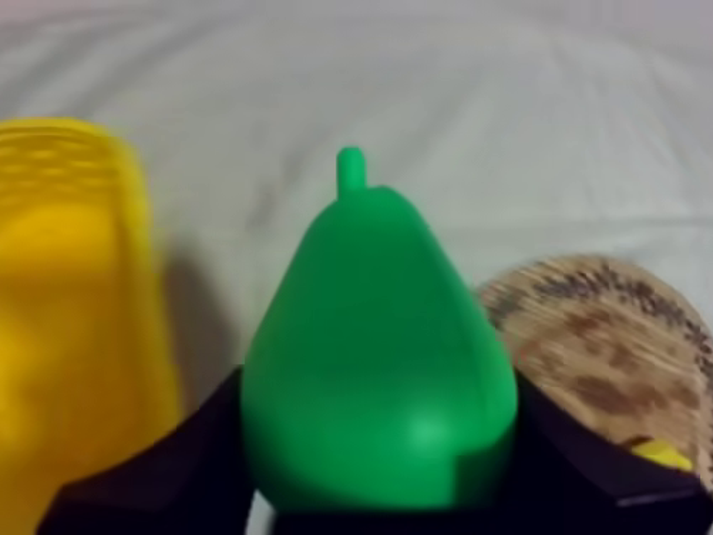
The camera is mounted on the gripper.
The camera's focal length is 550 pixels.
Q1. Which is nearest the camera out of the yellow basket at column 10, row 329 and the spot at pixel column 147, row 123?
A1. The yellow basket at column 10, row 329

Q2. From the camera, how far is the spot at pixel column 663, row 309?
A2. 0.418m

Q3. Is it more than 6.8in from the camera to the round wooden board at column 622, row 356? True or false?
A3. True

